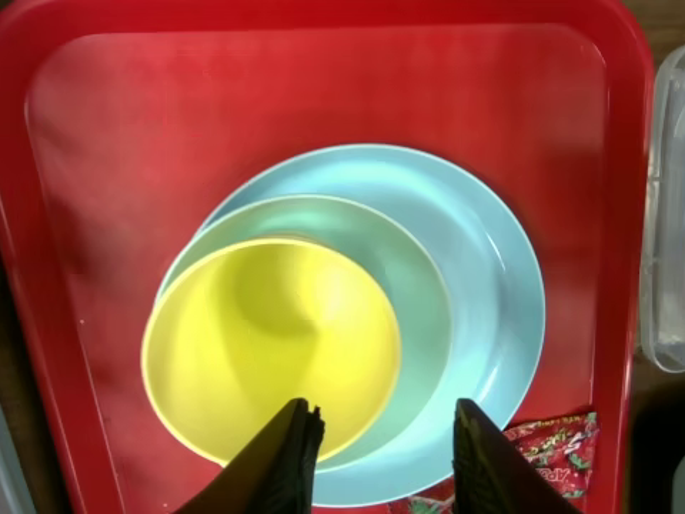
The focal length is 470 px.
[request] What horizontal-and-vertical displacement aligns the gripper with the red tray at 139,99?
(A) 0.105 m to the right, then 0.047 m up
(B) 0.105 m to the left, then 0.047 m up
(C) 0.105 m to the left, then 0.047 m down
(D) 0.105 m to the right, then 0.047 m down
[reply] (B)
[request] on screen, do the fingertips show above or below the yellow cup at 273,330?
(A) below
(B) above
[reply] (A)
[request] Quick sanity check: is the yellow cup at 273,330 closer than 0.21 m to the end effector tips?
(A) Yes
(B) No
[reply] (A)
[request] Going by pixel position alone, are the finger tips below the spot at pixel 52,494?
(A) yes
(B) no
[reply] (B)
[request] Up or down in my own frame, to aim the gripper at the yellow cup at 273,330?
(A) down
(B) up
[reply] (A)
